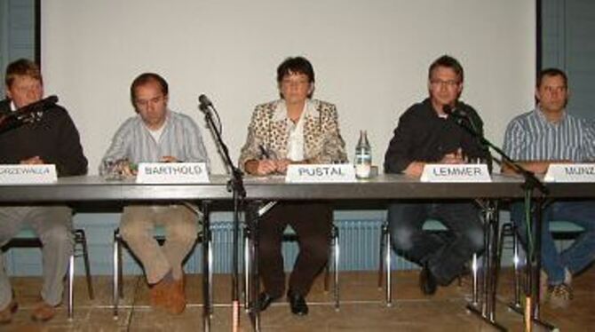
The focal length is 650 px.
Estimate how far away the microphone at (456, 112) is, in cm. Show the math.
Edges: (442, 108), (466, 114)
True span across the line of sight: about 10.4 cm
Span in pixels = sqrt((466 - 442)^2 + (114 - 108)^2) = 25 px
Depth = focal length * true span / span in pixels = 650 * 10.4 / 25 = 270.4 cm
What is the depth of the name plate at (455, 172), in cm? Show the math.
Edges: (421, 174), (490, 174)
True span across the line of sight: about 29.5 cm
Span in pixels = 490 - 421 = 69 px
Depth = focal length * true span / span in pixels = 650 * 29.5 / 69 = 277.9 cm
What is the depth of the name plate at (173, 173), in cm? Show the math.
Edges: (136, 173), (208, 173)
True span across the line of sight: about 29.7 cm
Span in pixels = 208 - 136 = 72 px
Depth = focal length * true span / span in pixels = 650 * 29.7 / 72 = 268.1 cm
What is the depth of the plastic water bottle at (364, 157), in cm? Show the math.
Edges: (363, 130), (362, 179)
True span across the line of sight: about 22.2 cm
Span in pixels = sqrt((363 - 362)^2 + (179 - 130)^2) = 49 px
Depth = focal length * true span / span in pixels = 650 * 22.2 / 49 = 294.5 cm
